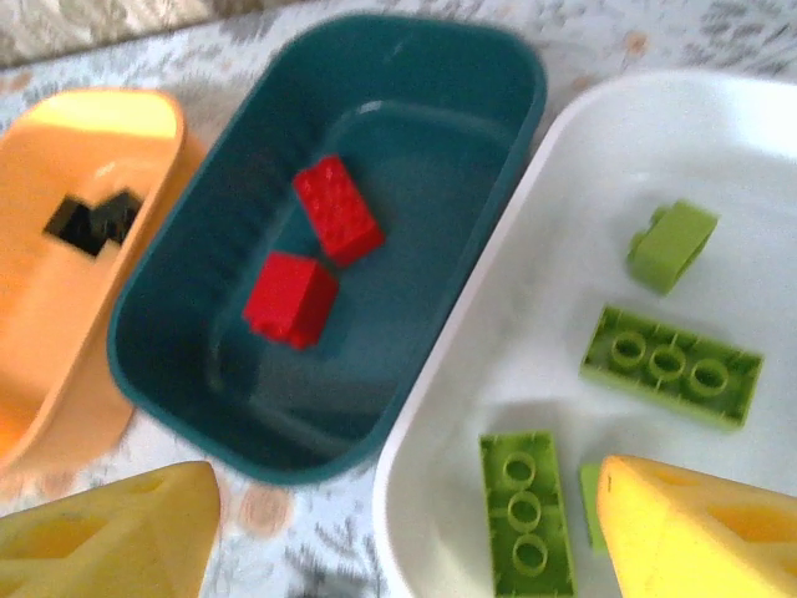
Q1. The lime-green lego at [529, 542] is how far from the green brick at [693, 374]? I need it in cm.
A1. around 9.6 cm

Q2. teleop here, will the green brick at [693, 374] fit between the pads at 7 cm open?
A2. yes

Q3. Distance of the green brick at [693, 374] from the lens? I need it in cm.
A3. around 19.9 cm

